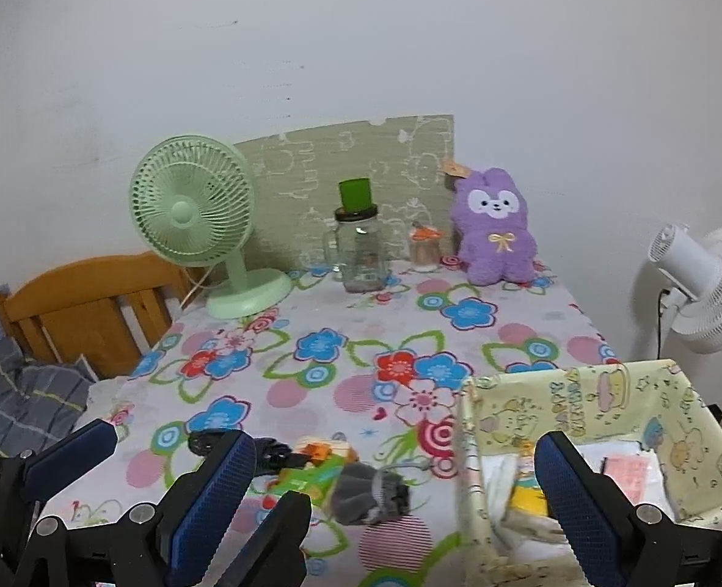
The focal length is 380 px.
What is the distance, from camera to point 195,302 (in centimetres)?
72.6

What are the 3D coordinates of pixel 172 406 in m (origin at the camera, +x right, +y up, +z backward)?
(-0.253, -0.142, -0.438)

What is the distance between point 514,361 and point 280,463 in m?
0.29

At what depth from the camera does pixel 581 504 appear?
0.226ft

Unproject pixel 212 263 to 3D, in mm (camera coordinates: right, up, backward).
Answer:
(-244, 53, -588)

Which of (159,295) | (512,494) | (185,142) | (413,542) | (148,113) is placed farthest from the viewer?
(159,295)

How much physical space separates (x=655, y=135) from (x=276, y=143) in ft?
2.59

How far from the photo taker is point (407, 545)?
242 mm

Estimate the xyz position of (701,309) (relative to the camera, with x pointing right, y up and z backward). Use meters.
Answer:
(0.664, -0.011, -0.514)

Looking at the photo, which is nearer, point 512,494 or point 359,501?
point 512,494

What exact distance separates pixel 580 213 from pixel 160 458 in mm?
836

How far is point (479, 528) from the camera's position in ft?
0.52

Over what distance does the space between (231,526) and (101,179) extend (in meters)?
0.82

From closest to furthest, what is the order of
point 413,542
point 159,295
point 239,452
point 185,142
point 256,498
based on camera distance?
point 239,452, point 413,542, point 256,498, point 185,142, point 159,295

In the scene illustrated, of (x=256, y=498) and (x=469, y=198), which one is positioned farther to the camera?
(x=469, y=198)

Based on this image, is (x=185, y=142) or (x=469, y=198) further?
(x=469, y=198)

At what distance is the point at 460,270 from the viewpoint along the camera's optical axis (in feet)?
2.21

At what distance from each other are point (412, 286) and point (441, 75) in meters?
0.40

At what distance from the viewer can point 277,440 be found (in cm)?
36.4

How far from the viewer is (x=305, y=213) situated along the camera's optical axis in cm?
73.7

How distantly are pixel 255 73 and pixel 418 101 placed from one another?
0.32 m

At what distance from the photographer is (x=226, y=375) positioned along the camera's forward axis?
0.48 metres

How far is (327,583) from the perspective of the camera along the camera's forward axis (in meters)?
0.22
